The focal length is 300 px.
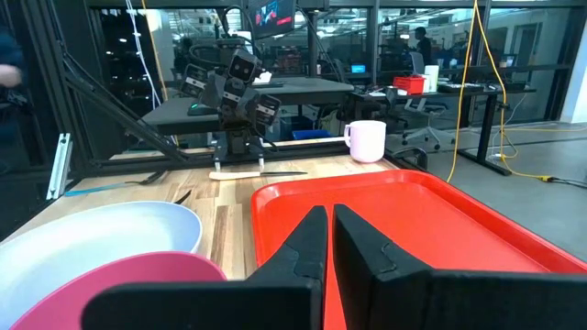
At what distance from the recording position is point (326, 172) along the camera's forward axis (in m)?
0.690

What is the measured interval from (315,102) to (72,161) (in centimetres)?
80.8

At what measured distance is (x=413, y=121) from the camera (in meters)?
4.175

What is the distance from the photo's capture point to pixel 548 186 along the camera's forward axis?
277.9 centimetres

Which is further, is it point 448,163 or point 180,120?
point 448,163

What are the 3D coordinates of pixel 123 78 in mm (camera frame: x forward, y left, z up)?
(3641, 2180, 1085)

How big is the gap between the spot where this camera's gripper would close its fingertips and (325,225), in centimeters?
2.4

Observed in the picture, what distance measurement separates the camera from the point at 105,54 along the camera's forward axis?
3510 mm

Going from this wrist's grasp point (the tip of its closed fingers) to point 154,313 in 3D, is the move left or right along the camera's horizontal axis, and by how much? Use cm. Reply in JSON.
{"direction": "left", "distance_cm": 2.8}

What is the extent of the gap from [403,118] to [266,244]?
12.515 feet

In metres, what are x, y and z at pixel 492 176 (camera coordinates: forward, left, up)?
(3.069, -2.002, -0.108)

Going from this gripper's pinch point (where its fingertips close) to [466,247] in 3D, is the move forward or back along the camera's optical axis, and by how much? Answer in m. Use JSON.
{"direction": "forward", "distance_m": 0.288}

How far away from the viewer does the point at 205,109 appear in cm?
107.4

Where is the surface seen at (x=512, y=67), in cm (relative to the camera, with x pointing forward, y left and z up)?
(431.9, -312.0, 145.1)

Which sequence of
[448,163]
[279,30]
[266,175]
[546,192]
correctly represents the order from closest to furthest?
[266,175], [279,30], [546,192], [448,163]

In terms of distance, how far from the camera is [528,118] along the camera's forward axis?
4.725 meters

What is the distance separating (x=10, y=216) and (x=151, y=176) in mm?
262

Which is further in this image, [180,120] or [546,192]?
[546,192]

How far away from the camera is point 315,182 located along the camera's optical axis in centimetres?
58.4

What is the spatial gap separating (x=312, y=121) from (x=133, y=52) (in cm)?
234.7

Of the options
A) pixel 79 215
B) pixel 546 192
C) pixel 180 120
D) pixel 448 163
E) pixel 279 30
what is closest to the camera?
pixel 79 215

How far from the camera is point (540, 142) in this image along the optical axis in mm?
4007

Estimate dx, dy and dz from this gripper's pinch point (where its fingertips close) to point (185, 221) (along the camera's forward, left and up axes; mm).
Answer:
(335, 181, -64)

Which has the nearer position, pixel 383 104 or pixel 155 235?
pixel 155 235

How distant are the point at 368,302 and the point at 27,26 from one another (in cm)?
82.0

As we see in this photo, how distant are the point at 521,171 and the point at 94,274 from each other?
12.332ft

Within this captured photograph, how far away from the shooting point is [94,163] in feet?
2.353
